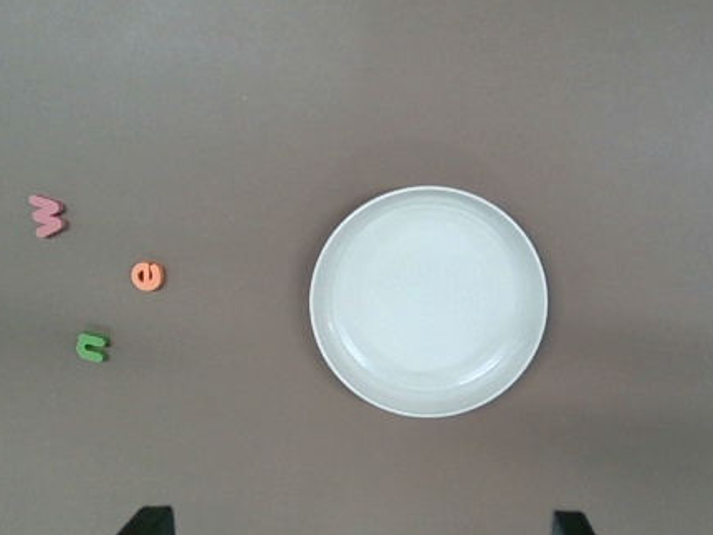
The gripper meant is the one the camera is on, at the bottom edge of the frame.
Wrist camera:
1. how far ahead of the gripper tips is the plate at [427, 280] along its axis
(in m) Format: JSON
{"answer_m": 0.391}
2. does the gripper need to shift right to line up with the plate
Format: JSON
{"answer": true}
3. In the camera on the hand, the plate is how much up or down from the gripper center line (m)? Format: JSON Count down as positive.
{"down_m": -0.025}
